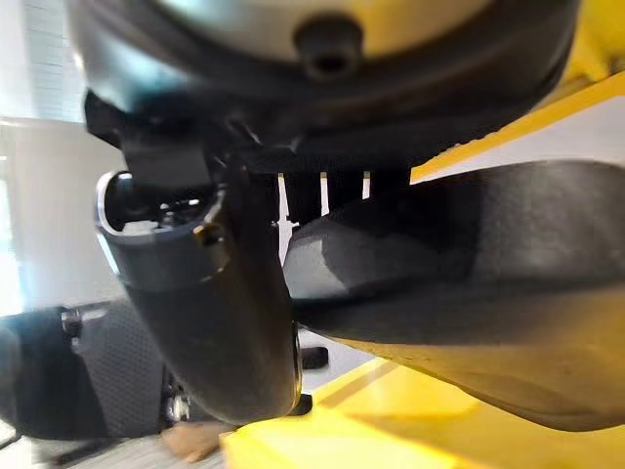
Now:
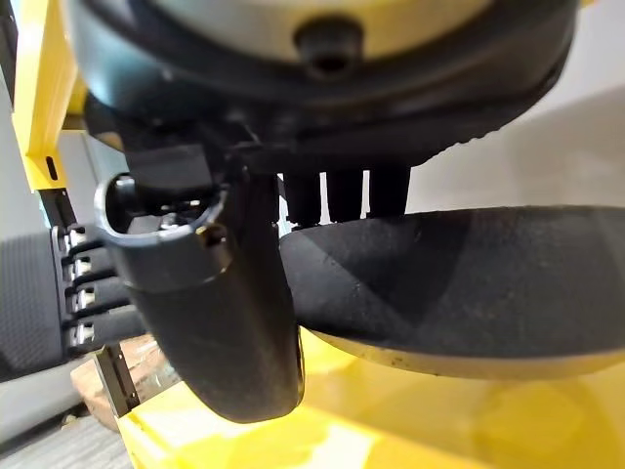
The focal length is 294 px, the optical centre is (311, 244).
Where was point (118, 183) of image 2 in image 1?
on the gripper
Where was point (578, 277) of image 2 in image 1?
out of view
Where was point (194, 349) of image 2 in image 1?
on the gripper
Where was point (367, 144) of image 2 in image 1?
on the gripper
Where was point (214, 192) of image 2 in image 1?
on the gripper
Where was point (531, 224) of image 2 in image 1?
moved
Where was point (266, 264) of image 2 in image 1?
on the gripper
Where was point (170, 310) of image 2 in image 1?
on the gripper
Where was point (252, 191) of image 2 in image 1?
on the gripper
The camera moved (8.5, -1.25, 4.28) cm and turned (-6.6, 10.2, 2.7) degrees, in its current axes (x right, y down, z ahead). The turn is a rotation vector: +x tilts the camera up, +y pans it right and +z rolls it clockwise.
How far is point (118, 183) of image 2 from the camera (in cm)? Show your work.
Same point in image 1: it moves with the camera, so can't triangulate
Depth by eye ≈ 6.1 cm
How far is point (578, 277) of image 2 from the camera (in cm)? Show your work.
Same point in image 1: out of view, so can't triangulate
Depth by eye ≈ 6.8 cm
